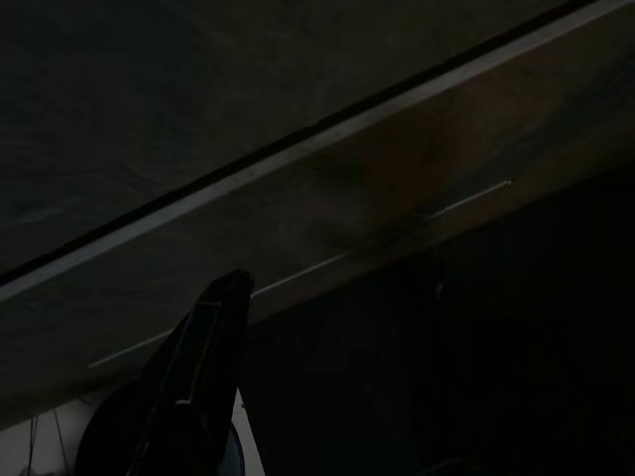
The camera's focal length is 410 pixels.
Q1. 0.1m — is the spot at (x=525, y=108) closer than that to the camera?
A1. no

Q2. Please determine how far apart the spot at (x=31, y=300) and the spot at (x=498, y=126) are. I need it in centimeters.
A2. 25.7cm

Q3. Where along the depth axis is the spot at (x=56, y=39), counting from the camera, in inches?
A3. 3.0in

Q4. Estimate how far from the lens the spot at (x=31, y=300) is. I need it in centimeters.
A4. 19.1cm

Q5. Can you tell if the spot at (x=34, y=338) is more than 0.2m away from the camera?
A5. yes

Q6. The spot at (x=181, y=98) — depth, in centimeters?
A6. 10.3cm

